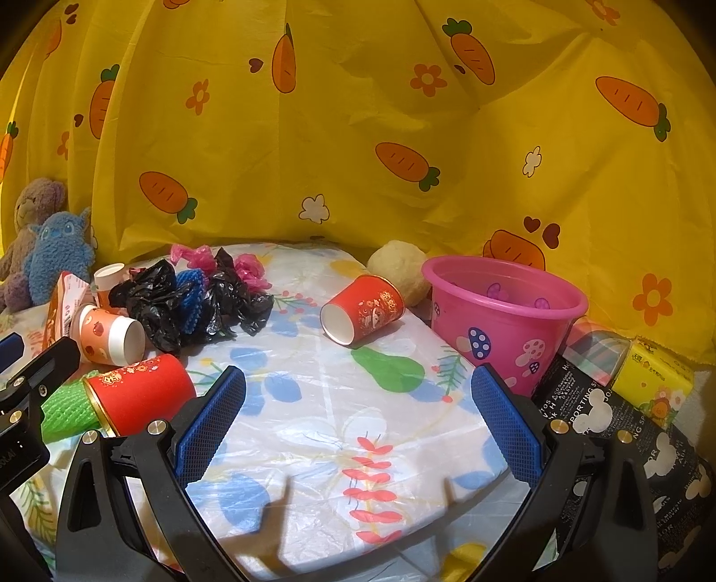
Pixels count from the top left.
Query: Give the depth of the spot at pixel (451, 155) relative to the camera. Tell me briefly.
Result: That's 58.9 cm.
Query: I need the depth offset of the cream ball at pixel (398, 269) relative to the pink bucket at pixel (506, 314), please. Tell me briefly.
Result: Around 28.9 cm deeper.
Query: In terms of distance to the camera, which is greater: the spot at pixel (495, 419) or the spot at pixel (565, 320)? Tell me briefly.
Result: The spot at pixel (565, 320), I'd say.
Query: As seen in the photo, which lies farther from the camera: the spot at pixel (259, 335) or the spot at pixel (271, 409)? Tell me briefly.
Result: Looks like the spot at pixel (259, 335).
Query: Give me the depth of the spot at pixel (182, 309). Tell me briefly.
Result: I'd say 24.8 cm.
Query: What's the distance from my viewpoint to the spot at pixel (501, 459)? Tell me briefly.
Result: That's 16.9 cm.
